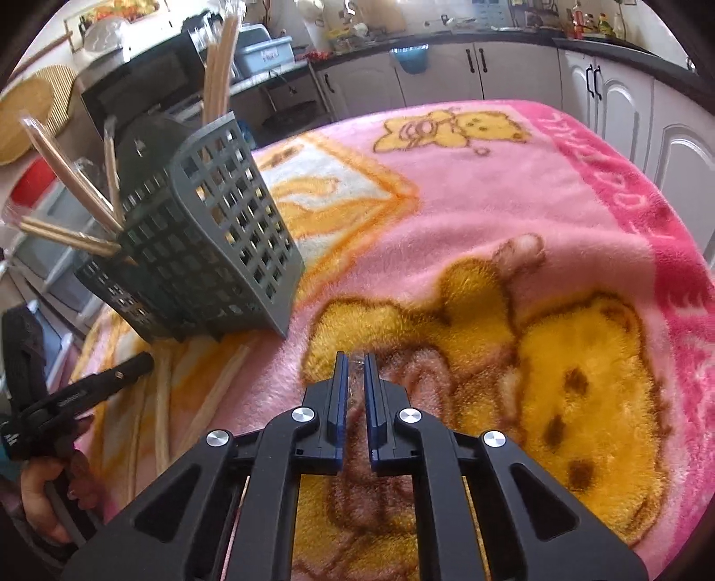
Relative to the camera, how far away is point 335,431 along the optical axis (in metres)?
0.075

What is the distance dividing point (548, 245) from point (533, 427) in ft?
0.323

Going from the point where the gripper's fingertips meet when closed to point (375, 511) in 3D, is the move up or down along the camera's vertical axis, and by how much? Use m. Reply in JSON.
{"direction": "down", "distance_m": 0.055}

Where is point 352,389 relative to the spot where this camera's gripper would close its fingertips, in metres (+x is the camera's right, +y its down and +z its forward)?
(-0.002, 0.011, 0.001)

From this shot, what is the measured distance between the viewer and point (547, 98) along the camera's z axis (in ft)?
2.558

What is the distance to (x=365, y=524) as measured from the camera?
3.35 inches

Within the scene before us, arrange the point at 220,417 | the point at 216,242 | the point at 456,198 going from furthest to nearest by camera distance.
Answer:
1. the point at 456,198
2. the point at 220,417
3. the point at 216,242

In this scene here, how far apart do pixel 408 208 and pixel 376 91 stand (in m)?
1.349

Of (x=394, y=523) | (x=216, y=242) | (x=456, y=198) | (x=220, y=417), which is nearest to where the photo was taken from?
(x=394, y=523)

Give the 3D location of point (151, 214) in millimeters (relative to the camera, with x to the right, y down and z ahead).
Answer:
(-97, -38, 101)

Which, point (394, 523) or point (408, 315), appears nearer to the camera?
point (394, 523)

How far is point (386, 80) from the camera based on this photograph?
106.2cm

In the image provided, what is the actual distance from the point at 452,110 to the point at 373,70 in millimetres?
1063

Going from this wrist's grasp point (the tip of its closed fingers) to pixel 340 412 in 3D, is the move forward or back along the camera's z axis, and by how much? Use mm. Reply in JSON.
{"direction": "back", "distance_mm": 45}

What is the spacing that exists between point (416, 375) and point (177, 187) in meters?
0.136

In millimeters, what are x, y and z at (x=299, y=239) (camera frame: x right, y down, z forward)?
(-47, -46, 227)

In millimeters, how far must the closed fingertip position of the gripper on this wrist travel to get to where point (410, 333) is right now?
33

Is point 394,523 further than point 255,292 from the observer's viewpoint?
No

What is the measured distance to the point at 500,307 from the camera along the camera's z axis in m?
0.128

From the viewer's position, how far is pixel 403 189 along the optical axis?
0.750ft

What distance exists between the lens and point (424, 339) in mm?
134

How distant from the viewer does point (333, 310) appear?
166 mm

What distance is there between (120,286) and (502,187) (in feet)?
1.009

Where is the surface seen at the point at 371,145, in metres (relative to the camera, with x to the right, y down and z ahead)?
(0.022, -0.199, 0.328)

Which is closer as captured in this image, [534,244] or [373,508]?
[373,508]

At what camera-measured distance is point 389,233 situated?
0.194m

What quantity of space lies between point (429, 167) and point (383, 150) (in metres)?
0.086
